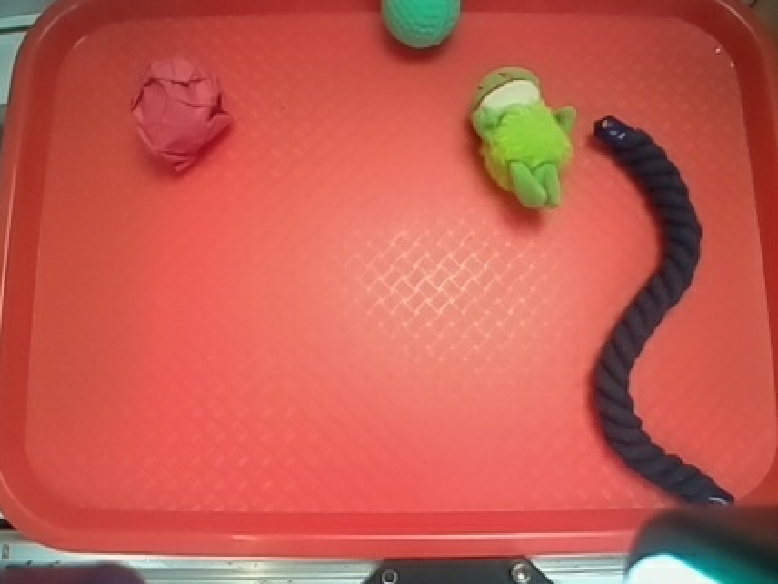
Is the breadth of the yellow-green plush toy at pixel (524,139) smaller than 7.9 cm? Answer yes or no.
Yes.
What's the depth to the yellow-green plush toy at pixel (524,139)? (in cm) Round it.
28 cm.
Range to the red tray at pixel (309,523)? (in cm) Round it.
28 cm.
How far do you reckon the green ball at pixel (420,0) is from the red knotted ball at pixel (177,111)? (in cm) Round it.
13 cm.
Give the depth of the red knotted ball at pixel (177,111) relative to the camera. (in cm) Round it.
28 cm.
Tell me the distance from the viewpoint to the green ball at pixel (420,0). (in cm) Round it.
29 cm.
